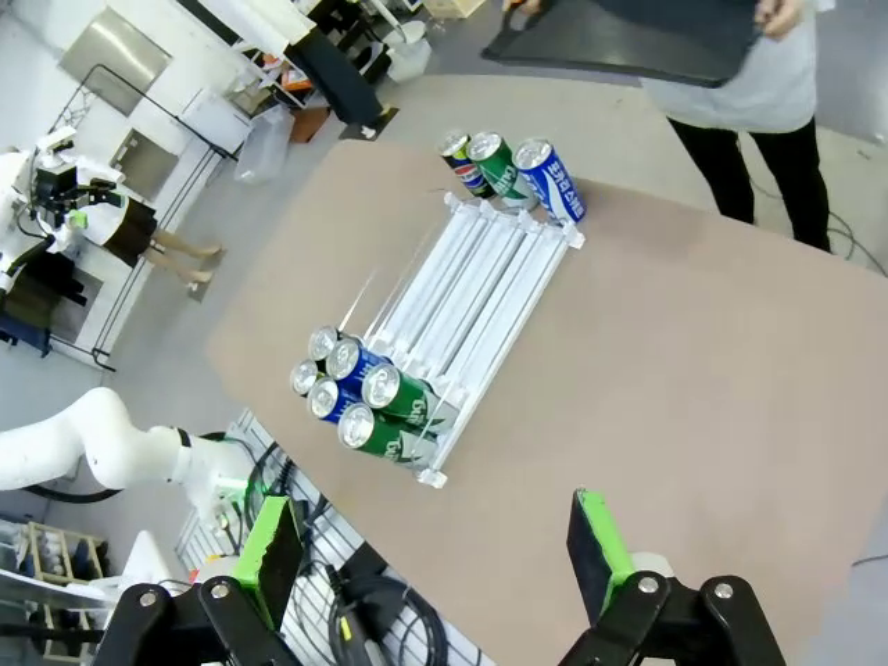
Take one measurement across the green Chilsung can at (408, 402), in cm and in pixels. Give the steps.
Real size ≈ 5.1 cm
Opposite edges: (399, 419), (420, 380)
Size in the image = √((420 - 399)² + (419 - 380)²) = 44 px
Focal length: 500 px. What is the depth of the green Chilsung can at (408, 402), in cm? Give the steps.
Distance = focal length · real size / size in the image = 500 · 5.1 / 44 = 58.0 cm
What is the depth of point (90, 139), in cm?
310.3
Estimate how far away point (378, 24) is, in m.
2.895
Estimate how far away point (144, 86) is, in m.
3.223
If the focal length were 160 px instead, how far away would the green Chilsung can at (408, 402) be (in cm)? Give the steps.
Distance = focal length · real size / size in the image = 160 · 5.1 / 44 = 18.5 cm
